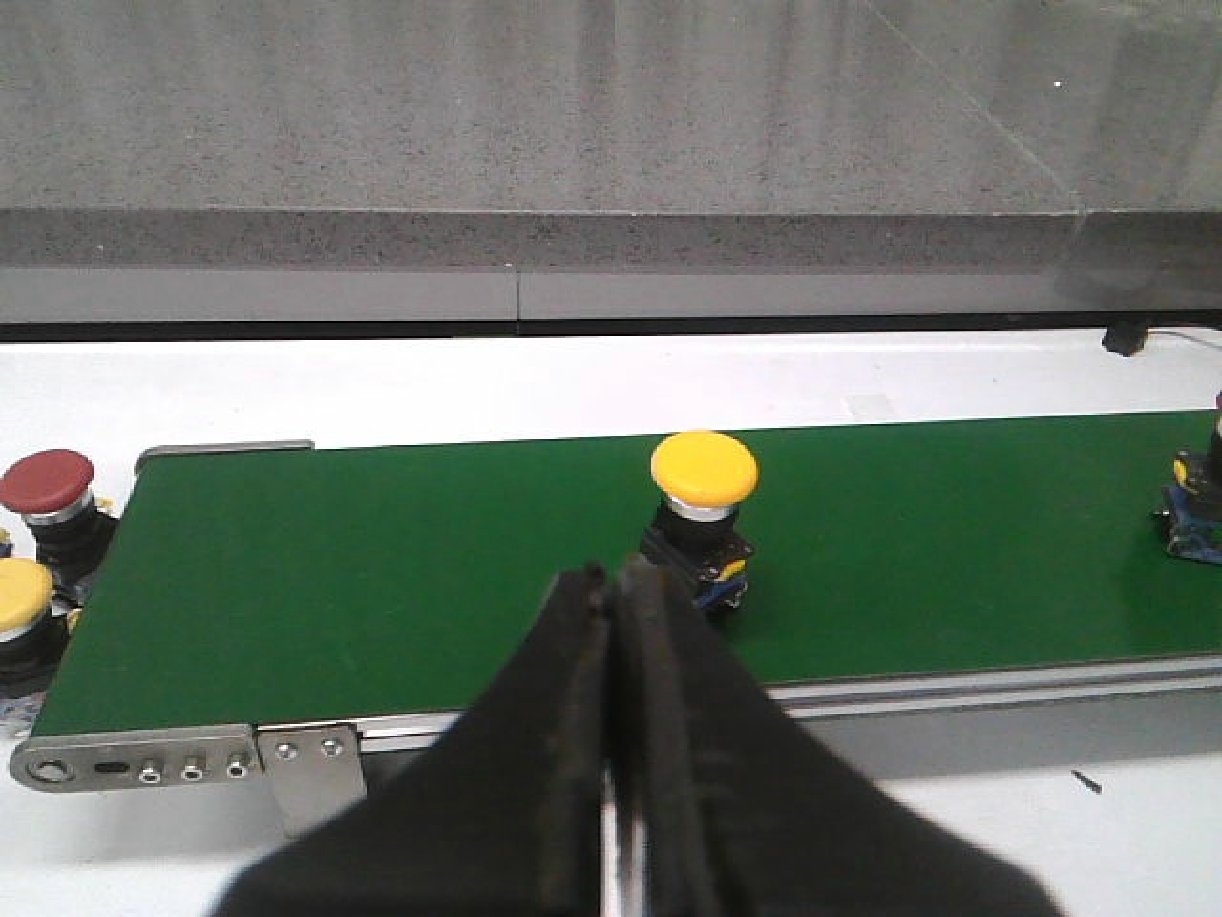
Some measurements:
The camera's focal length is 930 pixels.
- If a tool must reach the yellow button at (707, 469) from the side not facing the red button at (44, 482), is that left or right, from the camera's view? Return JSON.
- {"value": "right"}
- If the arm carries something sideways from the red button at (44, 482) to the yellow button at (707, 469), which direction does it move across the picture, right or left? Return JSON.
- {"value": "right"}
